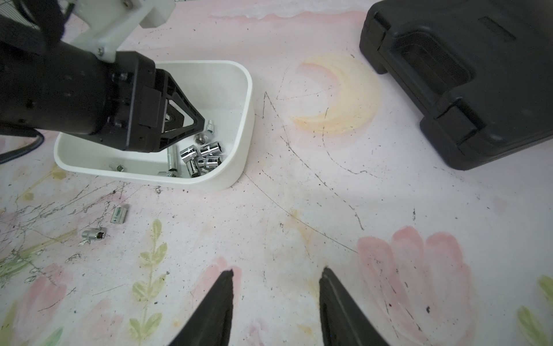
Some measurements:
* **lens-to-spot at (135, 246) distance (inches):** 9.7
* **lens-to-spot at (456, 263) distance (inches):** 7.6
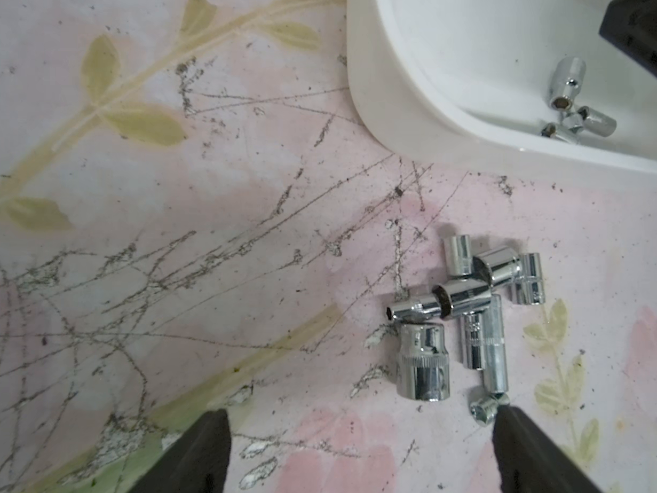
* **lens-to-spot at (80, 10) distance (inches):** 5.8
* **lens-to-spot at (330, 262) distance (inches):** 6.5
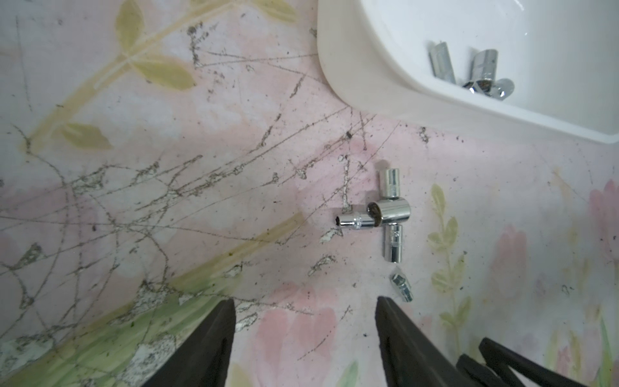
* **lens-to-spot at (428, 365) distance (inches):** 2.4
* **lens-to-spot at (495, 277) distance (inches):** 8.0
